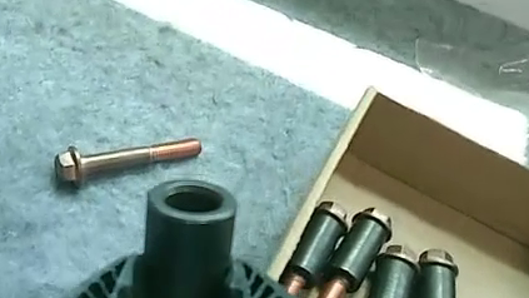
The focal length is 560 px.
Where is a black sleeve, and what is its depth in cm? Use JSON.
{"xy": [188, 263], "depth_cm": 11.7}
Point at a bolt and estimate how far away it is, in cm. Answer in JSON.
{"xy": [126, 159], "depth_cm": 28.1}
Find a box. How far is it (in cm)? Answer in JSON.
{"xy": [512, 203], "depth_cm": 29.6}
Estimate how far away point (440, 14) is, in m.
0.439
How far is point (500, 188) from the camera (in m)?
0.293
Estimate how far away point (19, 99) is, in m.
0.300
